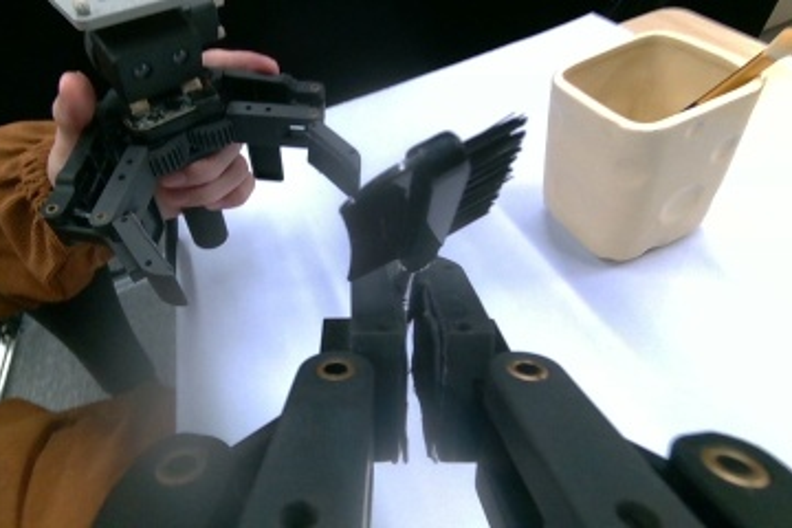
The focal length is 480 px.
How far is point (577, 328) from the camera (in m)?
0.291
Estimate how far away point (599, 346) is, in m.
0.281
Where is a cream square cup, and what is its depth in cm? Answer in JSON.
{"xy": [641, 150], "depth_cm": 24.2}
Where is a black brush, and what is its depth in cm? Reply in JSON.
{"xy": [434, 192], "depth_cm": 7.4}
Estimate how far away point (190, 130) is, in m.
0.242
